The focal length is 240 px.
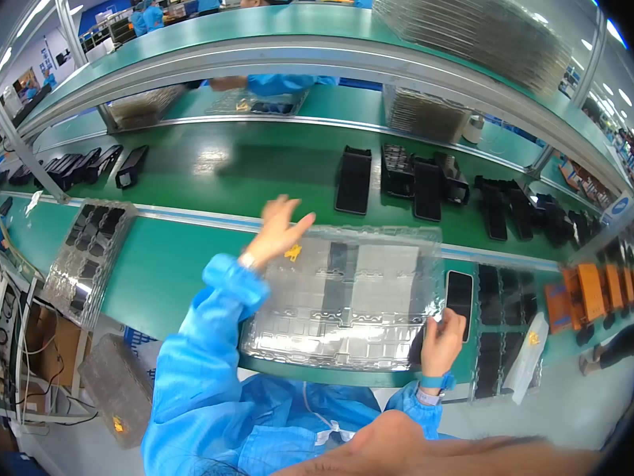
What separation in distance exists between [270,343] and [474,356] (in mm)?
441

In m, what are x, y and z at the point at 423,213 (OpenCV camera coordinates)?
(0.278, -0.063, 0.591)

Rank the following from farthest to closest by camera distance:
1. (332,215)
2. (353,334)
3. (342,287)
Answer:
(332,215), (342,287), (353,334)

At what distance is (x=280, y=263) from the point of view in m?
0.487

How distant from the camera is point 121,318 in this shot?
1.368ft

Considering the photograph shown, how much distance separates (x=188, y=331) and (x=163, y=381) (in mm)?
103

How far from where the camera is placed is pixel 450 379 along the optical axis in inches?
12.05

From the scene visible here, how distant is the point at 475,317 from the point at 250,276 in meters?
0.495

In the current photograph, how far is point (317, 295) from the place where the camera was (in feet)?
1.510

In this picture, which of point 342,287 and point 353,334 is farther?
point 342,287

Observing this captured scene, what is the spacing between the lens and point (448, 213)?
598 mm

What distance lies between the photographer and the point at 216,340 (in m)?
0.328

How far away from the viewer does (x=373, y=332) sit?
16.30 inches

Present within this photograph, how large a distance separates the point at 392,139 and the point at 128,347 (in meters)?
1.233

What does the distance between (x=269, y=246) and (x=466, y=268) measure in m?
0.471

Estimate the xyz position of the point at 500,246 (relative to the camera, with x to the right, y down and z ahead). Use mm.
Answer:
(522, 26, 547)

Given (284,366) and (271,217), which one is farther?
(284,366)

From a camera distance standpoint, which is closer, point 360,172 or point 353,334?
point 353,334

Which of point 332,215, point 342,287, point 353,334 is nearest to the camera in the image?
point 353,334

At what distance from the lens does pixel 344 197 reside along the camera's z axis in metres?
0.606

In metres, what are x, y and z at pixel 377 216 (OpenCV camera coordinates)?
(0.151, -0.054, 0.597)

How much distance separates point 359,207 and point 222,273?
372 millimetres

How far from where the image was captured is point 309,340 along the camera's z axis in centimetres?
41.5
